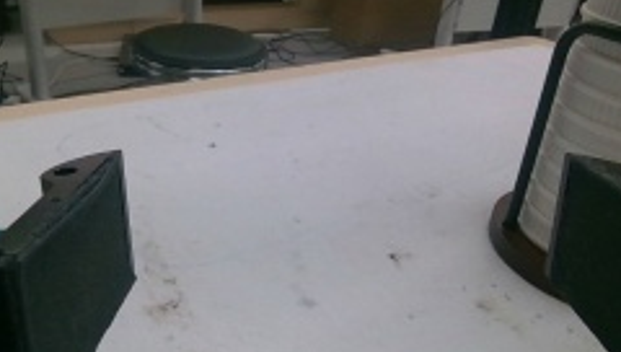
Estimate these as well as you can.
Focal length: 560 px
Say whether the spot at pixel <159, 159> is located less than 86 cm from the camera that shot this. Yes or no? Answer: yes
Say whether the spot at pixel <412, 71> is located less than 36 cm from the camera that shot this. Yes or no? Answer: no
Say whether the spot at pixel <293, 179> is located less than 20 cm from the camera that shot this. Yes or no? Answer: no
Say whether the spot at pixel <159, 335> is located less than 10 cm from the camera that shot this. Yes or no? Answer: no
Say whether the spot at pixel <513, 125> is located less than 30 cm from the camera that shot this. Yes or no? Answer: no
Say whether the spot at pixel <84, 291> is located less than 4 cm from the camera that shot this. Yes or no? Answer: no
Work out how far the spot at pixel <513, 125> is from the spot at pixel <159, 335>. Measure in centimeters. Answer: 35.2 cm
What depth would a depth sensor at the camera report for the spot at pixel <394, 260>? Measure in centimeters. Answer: 29.5 cm
